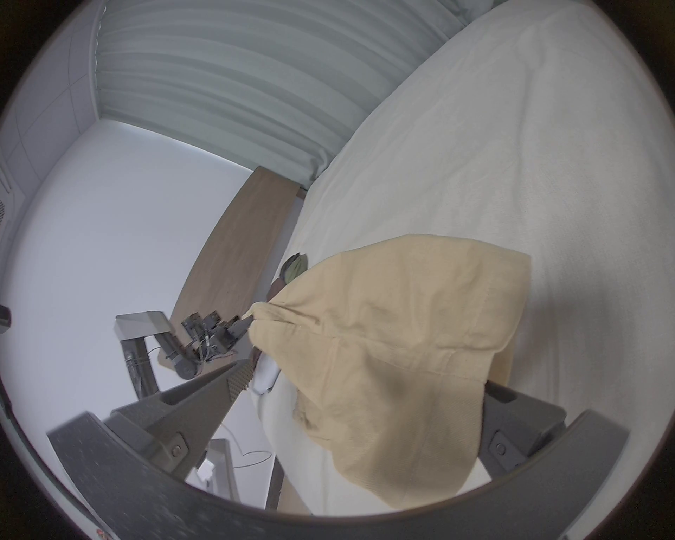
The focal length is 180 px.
Query: How far back from the lens is the spot at pixel <432, 194>? Answer in a sentence.
Result: The camera sees the spot at pixel <432, 194> at a depth of 215 millimeters.
Query: How far does the spot at pixel <256, 332> sit from the spot at pixel <224, 180>? Answer in a sentence.
Result: In the real scene, the spot at pixel <224, 180> and the spot at pixel <256, 332> are separated by 1389 millimeters, point to point.
Query: So how far away from us is the spot at pixel <271, 281> in this picture? Answer in a sentence.
Result: The distance from the camera to the spot at pixel <271, 281> is 1107 millimeters.
Query: what is distance of the spot at pixel <228, 239> to the camera
Answer in a sentence.
Result: The spot at pixel <228, 239> is at a depth of 1024 millimeters.
Query: Looking at this photo, what's the depth of the spot at pixel <224, 180>? Answer in a sentence.
Result: From the viewpoint of this photo, the spot at pixel <224, 180> is 1178 millimeters away.
Query: What's the spatial distance between the spot at pixel <271, 281> and the spot at pixel <190, 225>? Answer in a sentence.
Result: The distance from the spot at pixel <271, 281> to the spot at pixel <190, 225> is 673 millimeters.
Query: Tell me how far into the scene the spot at pixel <314, 276> sits, measured from the camera. Answer in a sentence.
Result: The distance between the lens and the spot at pixel <314, 276> is 256 millimeters.
